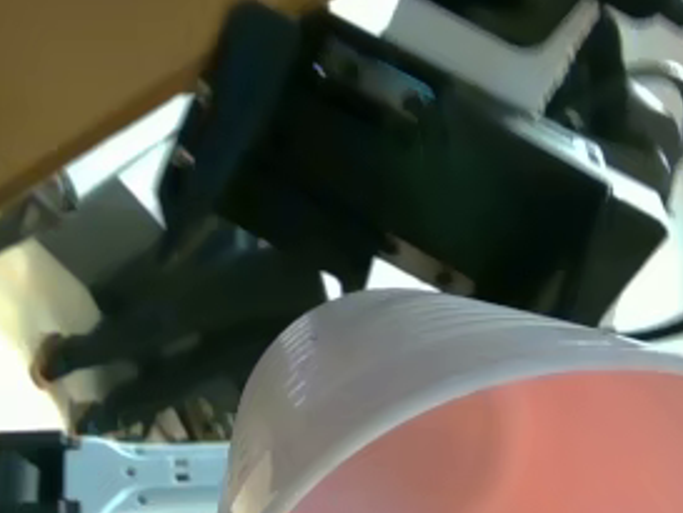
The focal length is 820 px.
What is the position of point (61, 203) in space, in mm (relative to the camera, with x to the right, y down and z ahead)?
(-875, -165, 2446)

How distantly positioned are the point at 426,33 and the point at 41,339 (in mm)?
2548

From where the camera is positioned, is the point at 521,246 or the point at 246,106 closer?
the point at 246,106

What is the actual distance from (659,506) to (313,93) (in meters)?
0.150

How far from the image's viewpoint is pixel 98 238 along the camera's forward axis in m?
2.914

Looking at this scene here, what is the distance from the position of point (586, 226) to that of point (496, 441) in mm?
85

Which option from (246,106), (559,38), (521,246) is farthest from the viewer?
(521,246)

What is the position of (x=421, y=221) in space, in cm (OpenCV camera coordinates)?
(2.3, -1.0, 25.0)

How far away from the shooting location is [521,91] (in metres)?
0.244

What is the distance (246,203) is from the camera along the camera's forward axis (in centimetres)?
25.5

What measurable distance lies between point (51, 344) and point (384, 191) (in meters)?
2.574

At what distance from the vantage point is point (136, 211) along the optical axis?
9.465ft

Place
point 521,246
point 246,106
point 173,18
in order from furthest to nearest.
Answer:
1. point 173,18
2. point 521,246
3. point 246,106

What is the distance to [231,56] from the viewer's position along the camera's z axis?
20.7cm

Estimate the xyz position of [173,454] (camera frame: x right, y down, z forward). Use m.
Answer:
(-0.100, 0.118, 0.472)

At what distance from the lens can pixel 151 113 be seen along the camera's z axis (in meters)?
0.900

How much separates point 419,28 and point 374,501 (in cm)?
14.3

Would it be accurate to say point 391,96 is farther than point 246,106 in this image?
Yes

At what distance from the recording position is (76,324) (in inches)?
111.67

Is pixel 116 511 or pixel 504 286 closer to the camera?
pixel 504 286

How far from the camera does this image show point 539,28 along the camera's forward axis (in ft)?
0.739

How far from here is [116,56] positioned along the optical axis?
33.44 inches

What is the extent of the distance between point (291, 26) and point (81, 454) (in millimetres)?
320
